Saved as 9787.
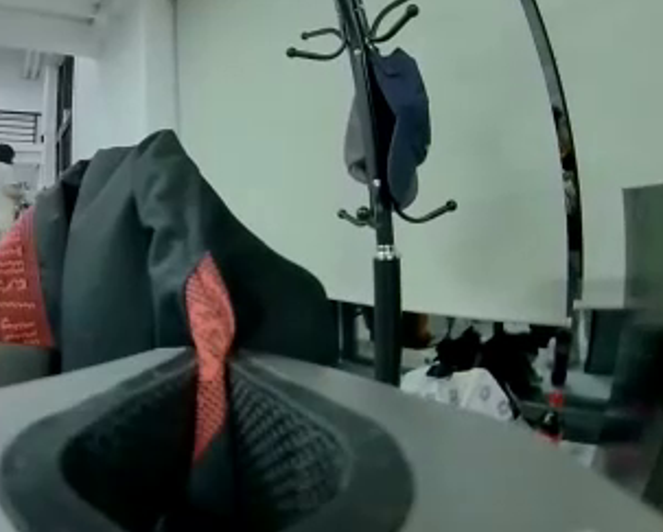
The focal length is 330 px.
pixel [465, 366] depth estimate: 1130 millimetres.
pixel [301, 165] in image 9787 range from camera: 1197 millimetres.
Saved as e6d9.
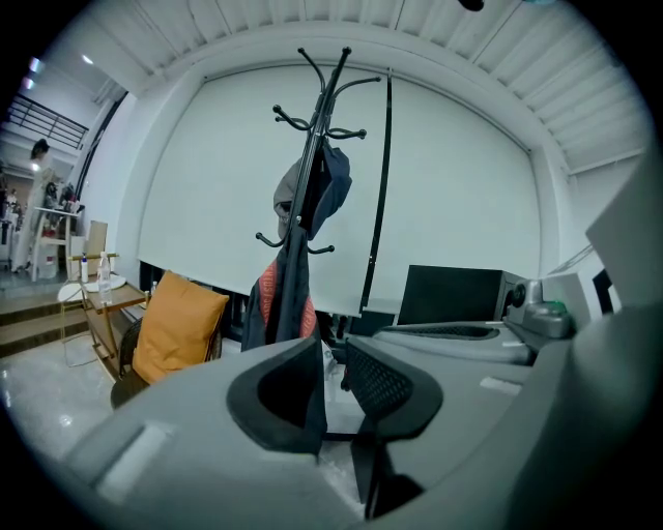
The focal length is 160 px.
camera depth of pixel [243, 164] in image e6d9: 756 millimetres.
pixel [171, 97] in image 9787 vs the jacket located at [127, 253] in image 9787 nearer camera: The jacket located at [127, 253] in image 9787.
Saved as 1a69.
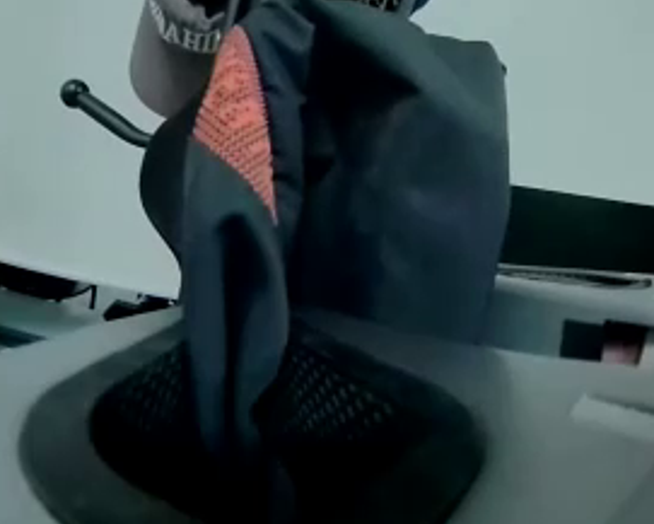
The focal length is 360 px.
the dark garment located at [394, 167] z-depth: 108 millimetres.
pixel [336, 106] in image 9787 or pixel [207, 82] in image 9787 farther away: Pixel [207, 82] in image 9787.
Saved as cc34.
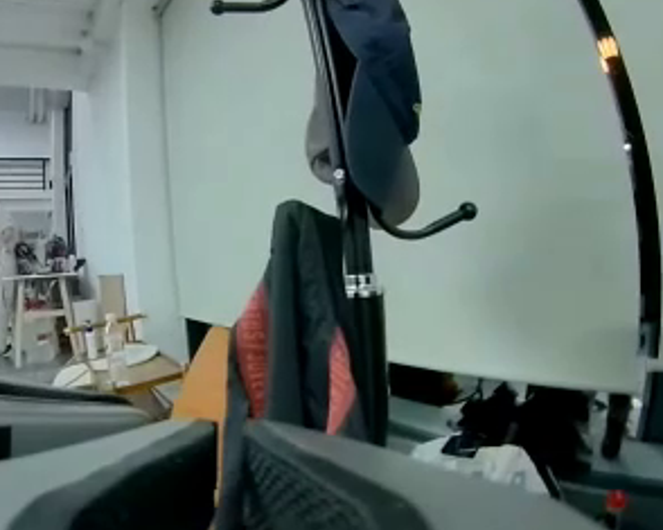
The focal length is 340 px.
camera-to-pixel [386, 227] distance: 393 millimetres.
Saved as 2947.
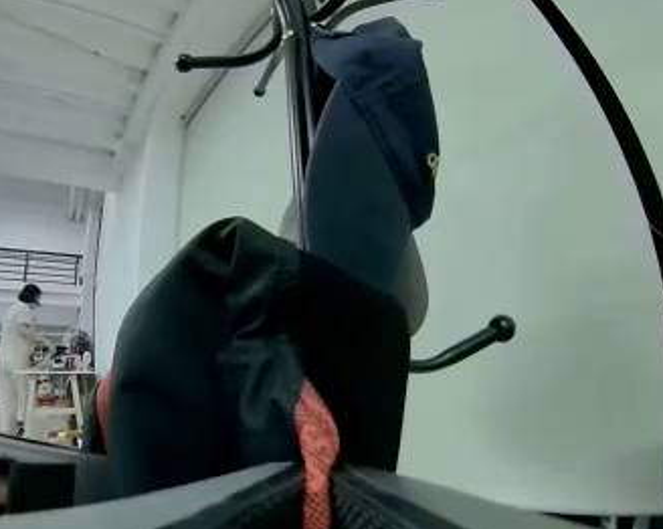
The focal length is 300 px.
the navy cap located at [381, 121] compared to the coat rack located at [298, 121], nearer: The navy cap.
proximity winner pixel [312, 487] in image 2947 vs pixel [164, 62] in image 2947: Pixel [312, 487] in image 2947.
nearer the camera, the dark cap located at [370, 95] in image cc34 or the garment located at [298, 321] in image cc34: The garment.
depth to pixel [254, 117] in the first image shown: 1295 millimetres.
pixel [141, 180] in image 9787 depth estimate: 114 millimetres.
